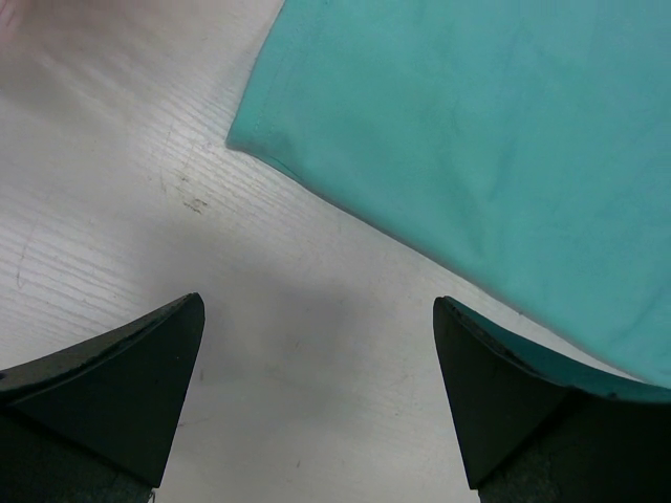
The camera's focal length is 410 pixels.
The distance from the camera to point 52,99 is 16.5 cm.
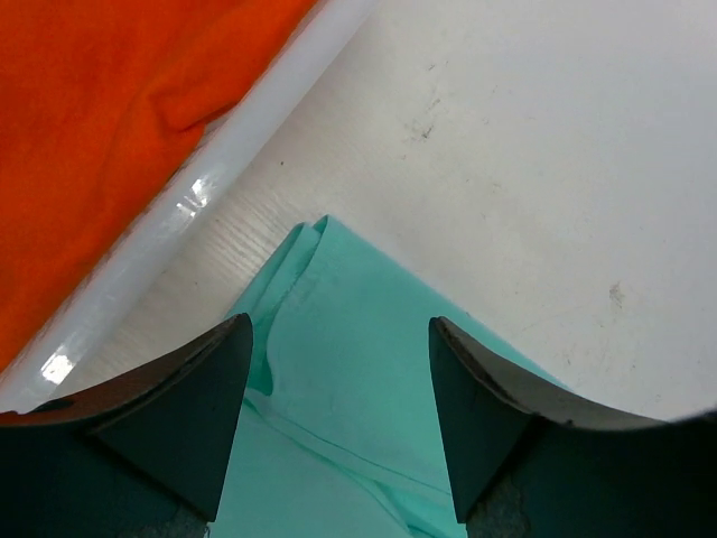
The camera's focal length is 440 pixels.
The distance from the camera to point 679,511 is 4.0 cm.
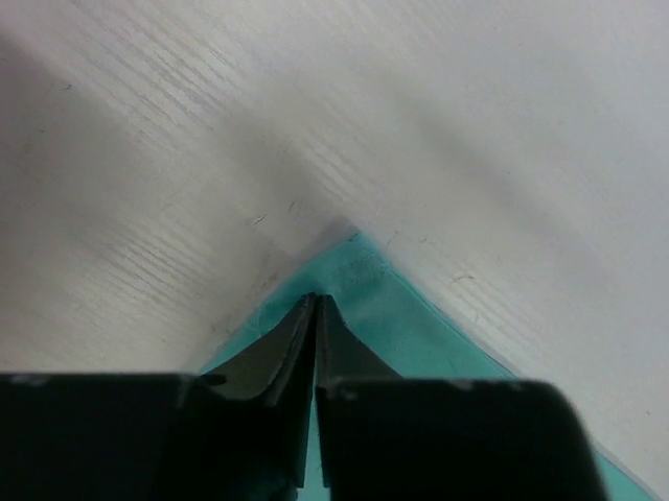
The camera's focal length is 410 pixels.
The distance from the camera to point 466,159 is 14.8 cm.
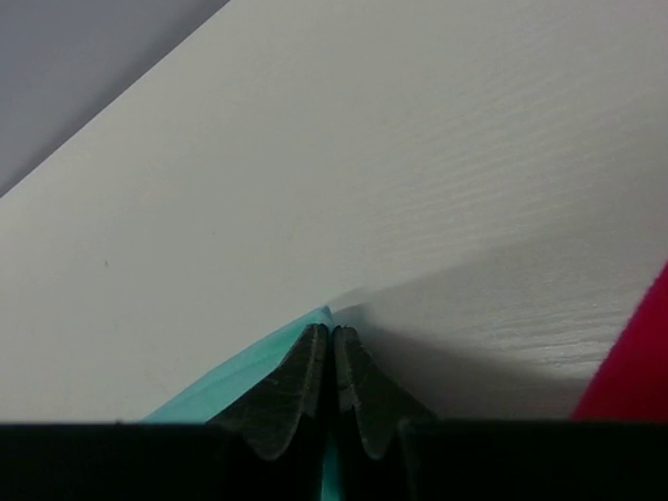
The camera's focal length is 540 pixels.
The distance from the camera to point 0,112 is 31.9 cm.
